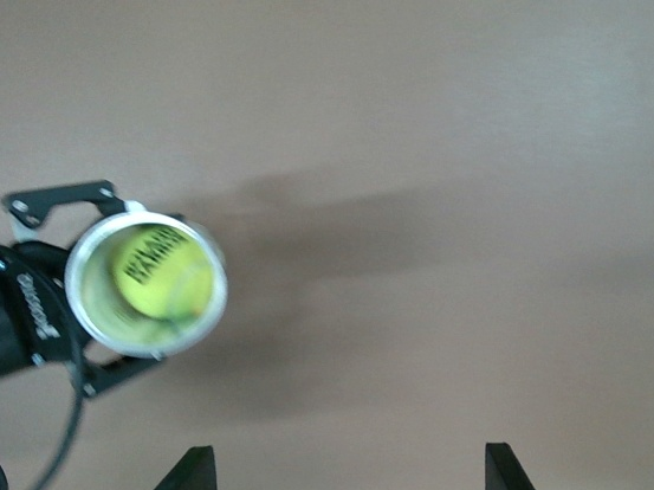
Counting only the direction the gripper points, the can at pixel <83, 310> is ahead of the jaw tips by 9.0 cm.
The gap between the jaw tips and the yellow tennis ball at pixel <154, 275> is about 16.8 cm.
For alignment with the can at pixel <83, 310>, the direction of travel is left.
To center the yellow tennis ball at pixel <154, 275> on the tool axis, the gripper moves 11.9 cm left and 5.4 cm up.
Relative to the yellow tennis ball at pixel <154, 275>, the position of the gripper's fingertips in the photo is lower.
